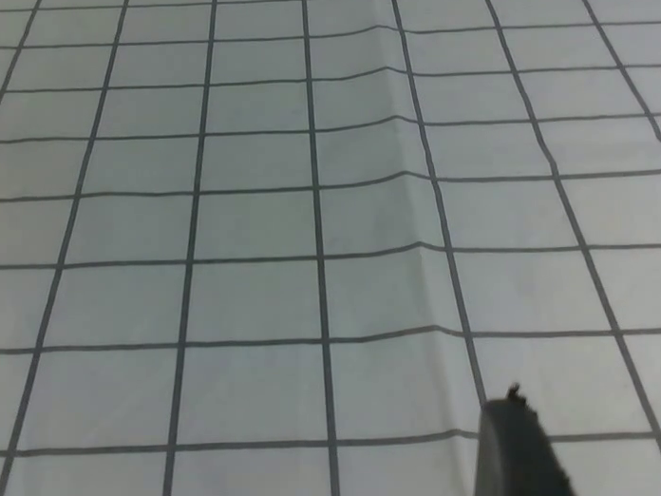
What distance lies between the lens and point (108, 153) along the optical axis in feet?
1.156

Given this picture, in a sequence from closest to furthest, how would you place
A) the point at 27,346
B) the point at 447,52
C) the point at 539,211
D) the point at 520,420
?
the point at 520,420, the point at 27,346, the point at 539,211, the point at 447,52

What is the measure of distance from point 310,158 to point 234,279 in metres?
0.074

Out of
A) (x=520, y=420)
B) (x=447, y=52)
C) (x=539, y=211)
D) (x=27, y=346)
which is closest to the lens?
(x=520, y=420)

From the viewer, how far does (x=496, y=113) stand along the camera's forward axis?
0.374 metres

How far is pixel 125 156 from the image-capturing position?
0.351 meters

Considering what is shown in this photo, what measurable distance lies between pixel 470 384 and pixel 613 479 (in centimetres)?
4.7

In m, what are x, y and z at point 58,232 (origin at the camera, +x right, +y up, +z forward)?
(-0.102, 0.006, 0.316)

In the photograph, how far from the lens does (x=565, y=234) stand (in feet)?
1.039

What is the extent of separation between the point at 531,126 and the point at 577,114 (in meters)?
0.023

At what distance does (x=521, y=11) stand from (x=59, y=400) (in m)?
0.302

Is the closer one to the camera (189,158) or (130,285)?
(130,285)

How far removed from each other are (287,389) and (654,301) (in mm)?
125

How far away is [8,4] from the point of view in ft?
1.485

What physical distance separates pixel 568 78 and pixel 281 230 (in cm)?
16.1

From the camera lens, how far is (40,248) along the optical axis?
310 mm

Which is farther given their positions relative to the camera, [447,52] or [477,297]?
[447,52]

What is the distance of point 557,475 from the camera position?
0.311 feet

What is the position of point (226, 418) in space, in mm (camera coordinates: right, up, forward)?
(-31, -51, 254)

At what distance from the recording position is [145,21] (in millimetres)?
436

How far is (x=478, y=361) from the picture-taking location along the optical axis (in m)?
0.273

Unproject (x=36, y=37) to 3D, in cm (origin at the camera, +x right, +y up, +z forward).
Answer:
(-14.8, 10.6, 42.5)
